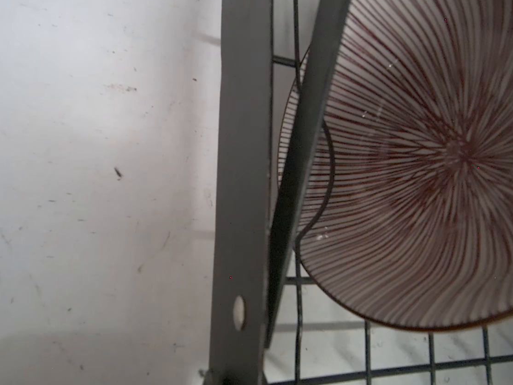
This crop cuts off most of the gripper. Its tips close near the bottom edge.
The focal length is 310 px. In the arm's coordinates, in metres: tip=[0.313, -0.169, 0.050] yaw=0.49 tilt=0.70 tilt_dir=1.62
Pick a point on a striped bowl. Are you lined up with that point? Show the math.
Striped bowl: at (487, 150)
Spot straight below the gripper: (196, 345)
Offset right in the image ≈ 0.083 m
Offset up in the image ≈ 0.069 m
Image right, in the arm's axes = (cos(yaw), sin(yaw)) = (cos(0.49), sin(0.49)) = (0.882, 0.471)
Image up, in the arm's axes = (-sin(yaw), cos(yaw)) = (-0.471, 0.882)
Move = offset right × image right + offset up × image up = 0.083 × (0.882, 0.471) + 0.069 × (-0.471, 0.882) = (0.041, 0.100) m
New position = tip + move = (0.313, -0.169) + (0.041, 0.100) = (0.354, -0.069) m
Distance to move = √(0.041² + 0.100²) = 0.108 m
Lined up (within 0.02 m)? 0.108 ≥ 0.02, so no
